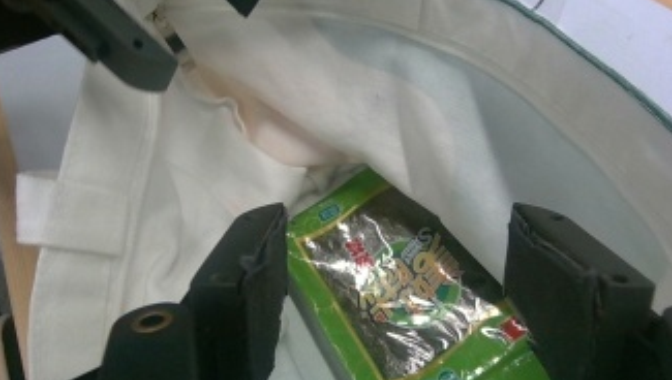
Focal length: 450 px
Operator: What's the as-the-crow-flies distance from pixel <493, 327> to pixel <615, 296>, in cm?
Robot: 15.8 centimeters.
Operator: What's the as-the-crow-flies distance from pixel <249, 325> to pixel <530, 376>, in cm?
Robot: 18.2 centimeters.
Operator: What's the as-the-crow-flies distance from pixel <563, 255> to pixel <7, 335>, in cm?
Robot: 42.4 centimeters.
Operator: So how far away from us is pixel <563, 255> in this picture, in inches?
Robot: 3.0 inches.
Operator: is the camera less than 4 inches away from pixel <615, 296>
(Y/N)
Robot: Y.
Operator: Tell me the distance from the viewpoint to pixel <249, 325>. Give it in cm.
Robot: 7.2 centimeters.
